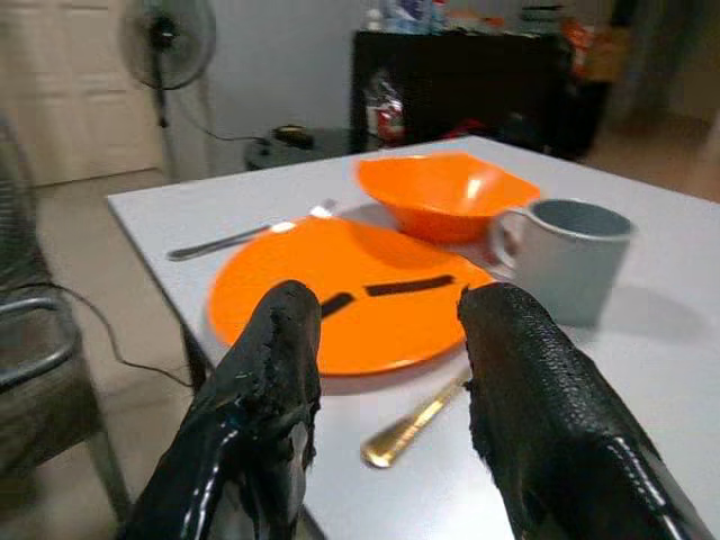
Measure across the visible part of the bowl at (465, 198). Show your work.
Actual span: about 16.9 cm
Edge pixels: (374, 198), (536, 198)
Span in the image = 536 - 374 = 162 px
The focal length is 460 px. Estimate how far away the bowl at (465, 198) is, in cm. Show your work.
Distance = focal length * actual span / span in the image = 460 * 16.9 / 162 = 48.0 cm
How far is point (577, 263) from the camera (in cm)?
33.2
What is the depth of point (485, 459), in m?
0.08
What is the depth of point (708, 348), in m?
0.36
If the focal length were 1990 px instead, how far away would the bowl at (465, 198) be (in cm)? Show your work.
Distance = focal length * actual span / span in the image = 1990 * 16.9 / 162 = 207.6 cm
